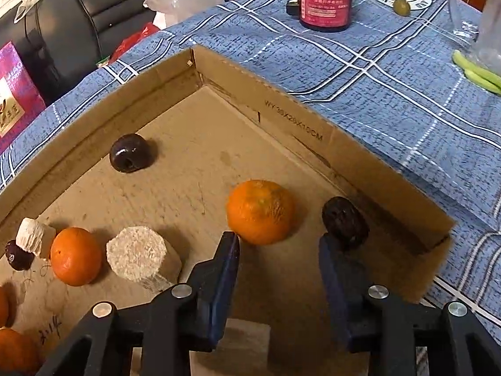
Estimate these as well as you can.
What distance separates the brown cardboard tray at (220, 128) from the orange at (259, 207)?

80 millimeters.

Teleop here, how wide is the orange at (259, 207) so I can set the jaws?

32 millimeters.

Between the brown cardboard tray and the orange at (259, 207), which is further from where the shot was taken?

The brown cardboard tray.

